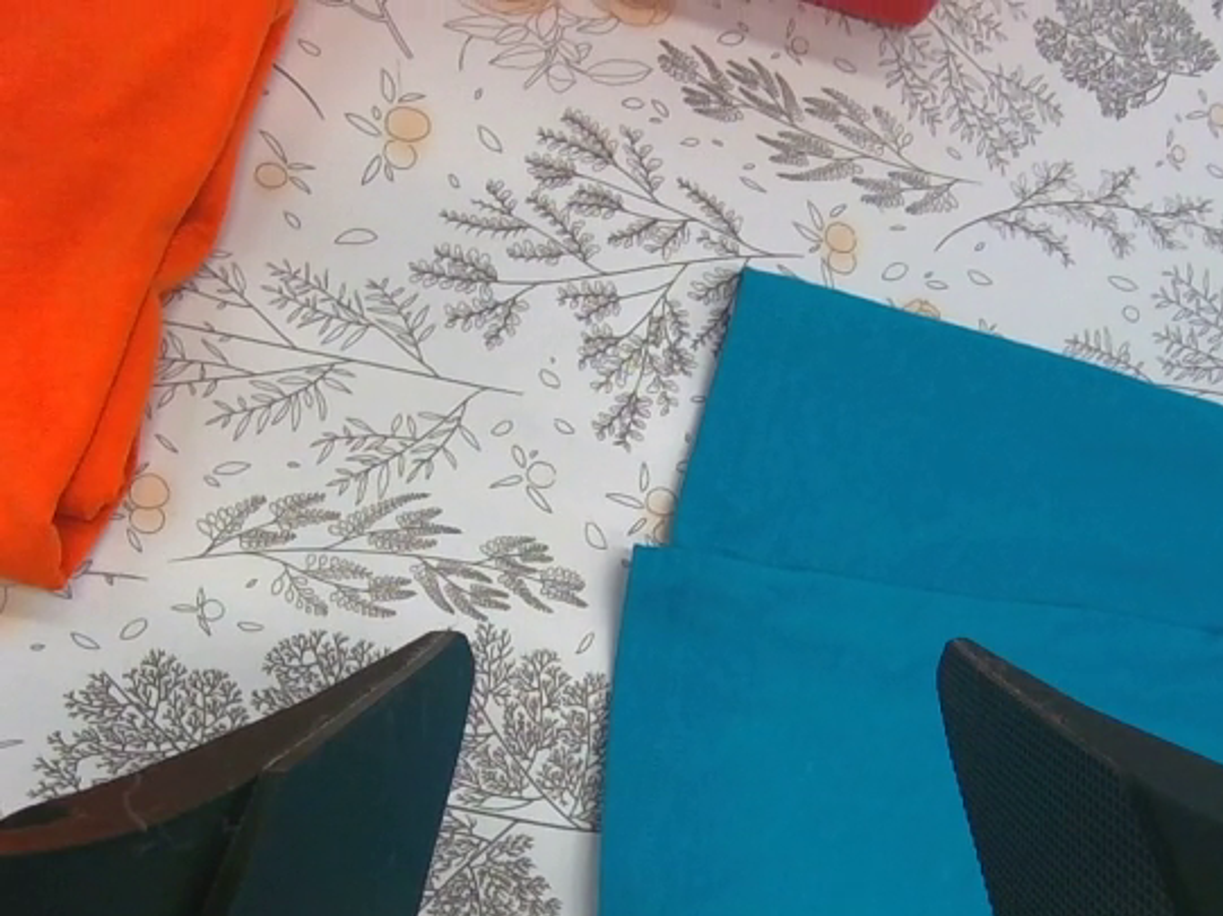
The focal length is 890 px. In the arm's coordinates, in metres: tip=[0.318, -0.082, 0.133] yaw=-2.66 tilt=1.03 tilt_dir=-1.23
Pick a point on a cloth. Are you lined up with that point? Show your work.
Cloth: pixel (127, 96)
Going straight down, the gripper lands at: (609, 665)
Gap right in the image ≈ -0.131 m
Gap up in the image ≈ 0.143 m
Image right, in the arm's axes = (cos(yaw), sin(yaw)) = (cos(-2.66), sin(-2.66)) = (-0.886, -0.463)
Image up, in the arm's axes = (-sin(yaw), cos(yaw)) = (0.463, -0.886)
Move = gap right × image right + gap up × image up = -0.131 × (-0.886, -0.463) + 0.143 × (0.463, -0.886) = (0.182, -0.066) m
Target = tip + move = (0.318, -0.082) + (0.182, -0.066) = (0.500, -0.148) m
Distance to move = √(0.182² + (-0.066)²) = 0.194 m
Lined up (within 0.02 m)? 0.194 ≥ 0.02, so no
